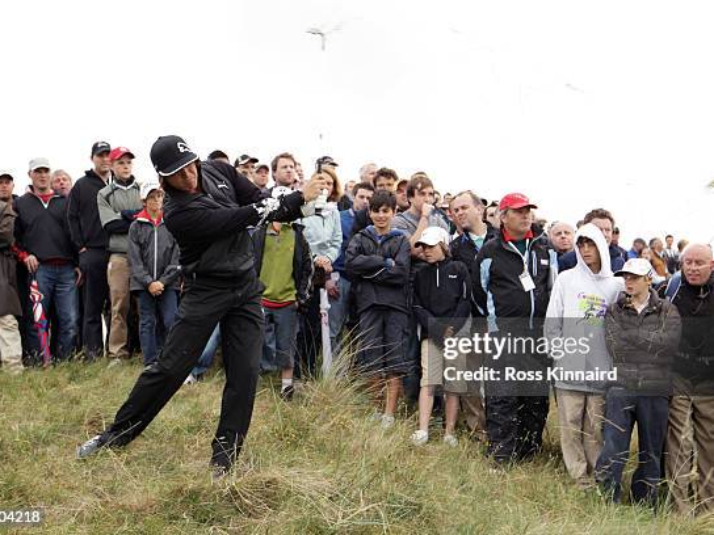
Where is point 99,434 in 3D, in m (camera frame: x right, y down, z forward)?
(-1.94, 1.26, 5.71)

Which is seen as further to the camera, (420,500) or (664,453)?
(664,453)

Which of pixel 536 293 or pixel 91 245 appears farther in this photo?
pixel 91 245

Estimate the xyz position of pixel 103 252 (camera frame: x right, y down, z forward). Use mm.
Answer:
(-2944, -175, 8776)

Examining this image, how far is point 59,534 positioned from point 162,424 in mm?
2087

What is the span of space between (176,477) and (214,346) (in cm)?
344

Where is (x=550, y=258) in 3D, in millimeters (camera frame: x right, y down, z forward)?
(1846, -81, 7226)

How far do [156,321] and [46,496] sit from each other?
383 cm

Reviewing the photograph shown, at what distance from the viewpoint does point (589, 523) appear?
207 inches

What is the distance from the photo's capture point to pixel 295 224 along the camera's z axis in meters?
7.85

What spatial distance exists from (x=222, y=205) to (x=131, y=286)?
340cm

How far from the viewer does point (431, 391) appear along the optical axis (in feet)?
24.3

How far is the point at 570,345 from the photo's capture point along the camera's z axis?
266 inches

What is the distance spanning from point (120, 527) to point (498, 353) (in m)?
3.96

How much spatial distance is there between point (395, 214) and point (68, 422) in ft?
13.4

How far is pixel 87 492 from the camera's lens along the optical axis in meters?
4.90

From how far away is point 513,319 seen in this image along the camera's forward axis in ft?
23.3

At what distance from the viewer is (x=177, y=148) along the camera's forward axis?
5041 mm

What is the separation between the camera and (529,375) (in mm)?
7077

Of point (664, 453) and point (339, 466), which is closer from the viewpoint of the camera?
point (339, 466)

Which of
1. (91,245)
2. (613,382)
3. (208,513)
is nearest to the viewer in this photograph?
(208,513)

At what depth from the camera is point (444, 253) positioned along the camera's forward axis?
7525 mm

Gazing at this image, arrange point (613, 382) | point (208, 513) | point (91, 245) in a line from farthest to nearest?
point (91, 245)
point (613, 382)
point (208, 513)
